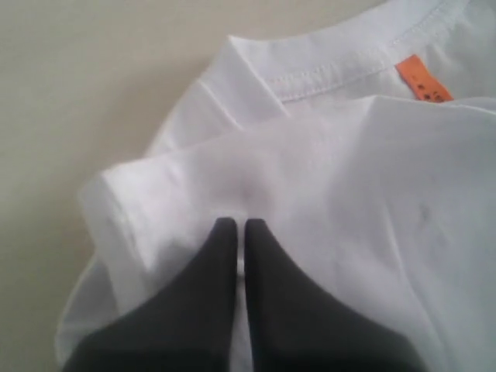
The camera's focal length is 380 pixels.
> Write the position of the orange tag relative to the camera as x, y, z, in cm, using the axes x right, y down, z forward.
(8.0, -3.5, 16.9)
